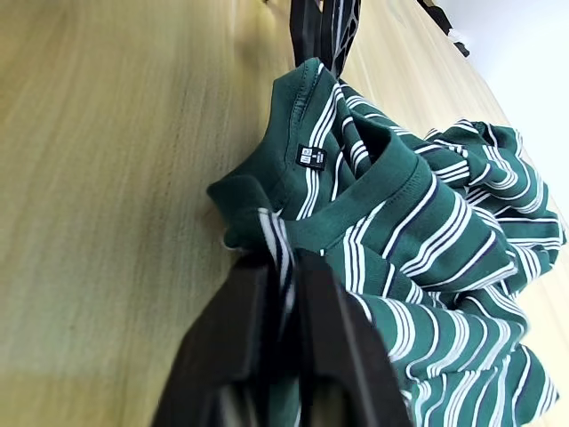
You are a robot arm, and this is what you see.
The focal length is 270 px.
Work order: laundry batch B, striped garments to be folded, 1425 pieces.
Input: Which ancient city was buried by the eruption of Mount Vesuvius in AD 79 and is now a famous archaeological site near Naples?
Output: The city was Pompeii.
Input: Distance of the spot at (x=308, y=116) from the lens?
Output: Along the camera's viewing axis, the spot at (x=308, y=116) is 14.8 cm out.
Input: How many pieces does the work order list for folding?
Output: The work order lists 1425 pieces.
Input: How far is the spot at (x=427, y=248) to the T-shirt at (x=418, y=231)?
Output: From the spot at (x=427, y=248) to the T-shirt at (x=418, y=231) it is 1.0 cm.
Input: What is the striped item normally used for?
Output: Wearing as clothing
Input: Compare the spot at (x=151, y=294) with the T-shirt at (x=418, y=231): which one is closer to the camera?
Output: Between the spot at (x=151, y=294) and the T-shirt at (x=418, y=231), the one more in the foreground is the spot at (x=151, y=294).
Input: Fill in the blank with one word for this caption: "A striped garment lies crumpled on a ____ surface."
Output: Wooden
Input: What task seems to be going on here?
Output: Picking up or folding a garment
